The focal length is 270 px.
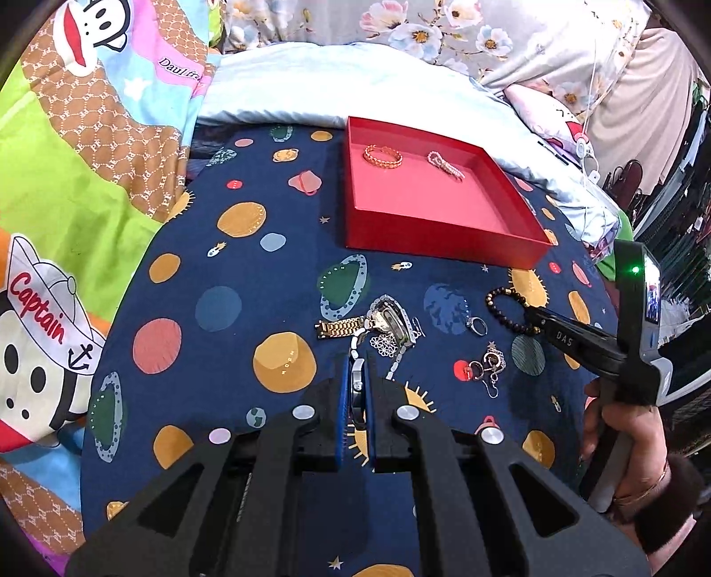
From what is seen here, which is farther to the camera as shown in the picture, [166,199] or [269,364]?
[166,199]

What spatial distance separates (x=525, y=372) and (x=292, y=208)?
29.5cm

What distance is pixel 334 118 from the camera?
38.4 centimetres

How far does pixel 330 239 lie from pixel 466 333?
0.158 metres

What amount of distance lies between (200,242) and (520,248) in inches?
13.31

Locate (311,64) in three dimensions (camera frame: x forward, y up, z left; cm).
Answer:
(60.8, 67.4, 13.3)

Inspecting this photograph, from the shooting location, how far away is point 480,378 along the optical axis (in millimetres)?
209

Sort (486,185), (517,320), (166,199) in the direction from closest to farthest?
1. (517,320)
2. (166,199)
3. (486,185)

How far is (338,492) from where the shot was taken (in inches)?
5.63

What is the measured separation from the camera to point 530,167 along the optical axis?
18.40 inches

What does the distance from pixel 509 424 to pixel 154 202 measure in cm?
47.0

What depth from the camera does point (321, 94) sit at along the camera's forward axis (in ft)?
1.405

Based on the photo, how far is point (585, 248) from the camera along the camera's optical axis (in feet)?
1.291

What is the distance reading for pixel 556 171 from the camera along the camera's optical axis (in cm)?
53.8

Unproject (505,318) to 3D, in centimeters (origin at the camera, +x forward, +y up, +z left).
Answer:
(24.6, -3.1, -15.2)

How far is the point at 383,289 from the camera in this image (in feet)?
0.793

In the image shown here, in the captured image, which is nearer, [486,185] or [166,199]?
[166,199]
